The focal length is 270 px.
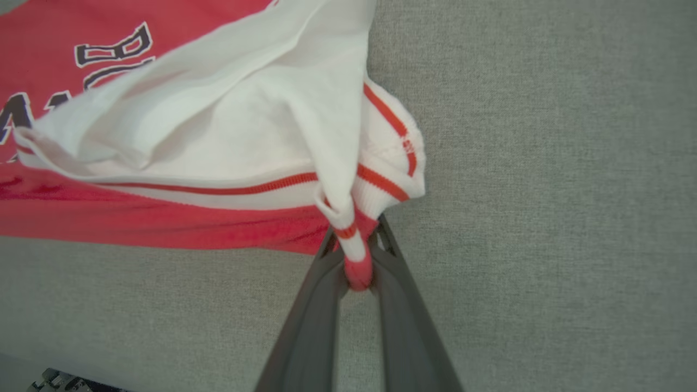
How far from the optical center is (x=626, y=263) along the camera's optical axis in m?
0.135

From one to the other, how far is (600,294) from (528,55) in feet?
0.454

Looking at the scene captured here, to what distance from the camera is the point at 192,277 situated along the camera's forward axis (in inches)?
6.65

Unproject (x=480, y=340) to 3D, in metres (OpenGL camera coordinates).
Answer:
(0.073, -0.079, -0.142)

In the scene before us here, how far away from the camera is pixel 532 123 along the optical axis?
147 millimetres

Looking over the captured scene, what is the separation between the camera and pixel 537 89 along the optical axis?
0.148m

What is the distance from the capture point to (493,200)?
146 mm

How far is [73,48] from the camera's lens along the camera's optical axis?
18.0 centimetres

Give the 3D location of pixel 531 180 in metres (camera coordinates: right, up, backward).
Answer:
(0.101, 0.008, -0.144)

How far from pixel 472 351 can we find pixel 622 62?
18.6 cm

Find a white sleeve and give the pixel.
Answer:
[218,109]

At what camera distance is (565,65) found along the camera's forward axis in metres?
0.148

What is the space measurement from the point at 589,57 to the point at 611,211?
3.52 inches

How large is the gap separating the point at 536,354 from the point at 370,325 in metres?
0.090

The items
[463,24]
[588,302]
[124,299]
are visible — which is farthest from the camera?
[124,299]

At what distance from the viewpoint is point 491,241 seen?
14.4 cm

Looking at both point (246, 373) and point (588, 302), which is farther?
point (246, 373)

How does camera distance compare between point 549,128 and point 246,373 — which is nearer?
point 549,128
